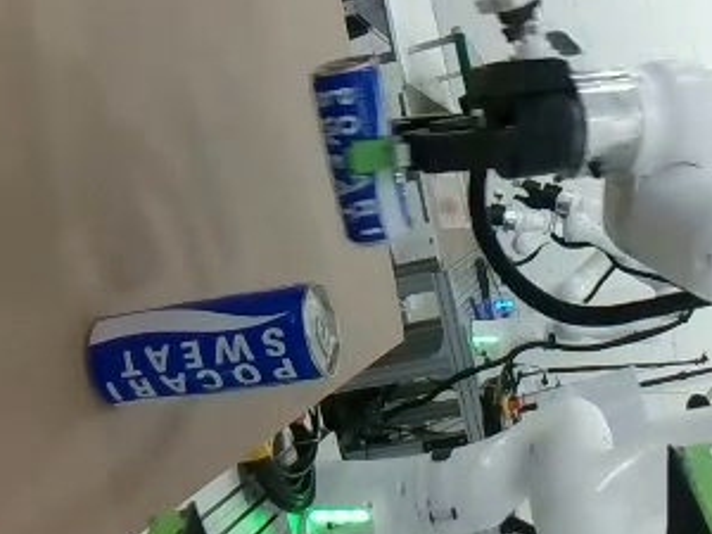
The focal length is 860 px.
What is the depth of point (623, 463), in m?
0.950
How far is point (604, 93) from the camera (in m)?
0.649
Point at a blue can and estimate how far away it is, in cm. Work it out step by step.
Position in the image: (250, 340)
Edge pixels: (205, 299), (219, 393)
Apparent size = sqrt((219 - 205)^2 + (393 - 299)^2) = 95 px
Actual size ≈ 5.0 cm
Distance from the camera = focal length * actual size / apparent size = 860 * 5.0 / 95 = 45.3 cm
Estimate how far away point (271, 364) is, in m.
0.433
